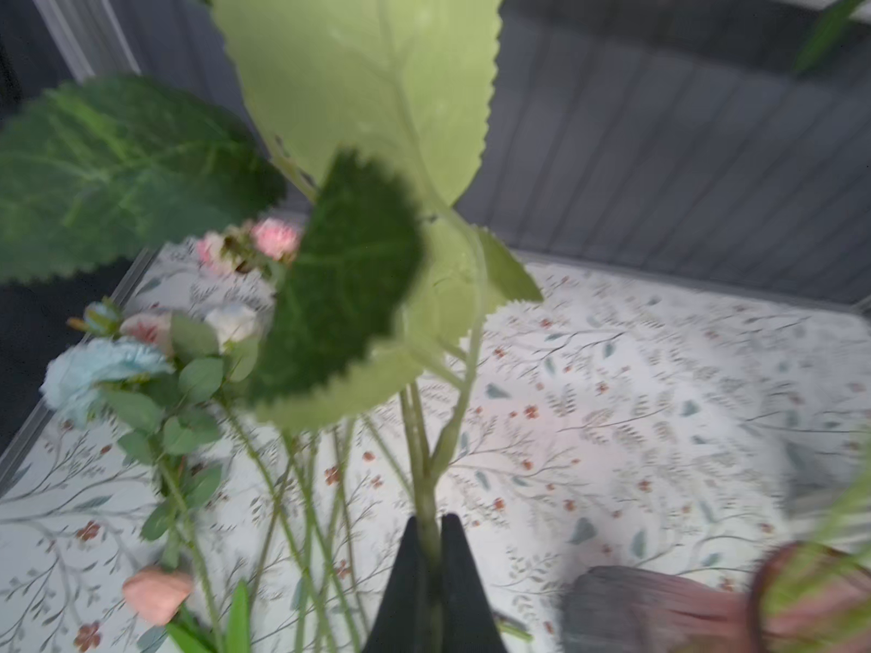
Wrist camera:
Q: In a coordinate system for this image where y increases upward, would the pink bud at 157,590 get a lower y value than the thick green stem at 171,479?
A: yes
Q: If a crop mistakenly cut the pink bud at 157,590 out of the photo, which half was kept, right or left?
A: right
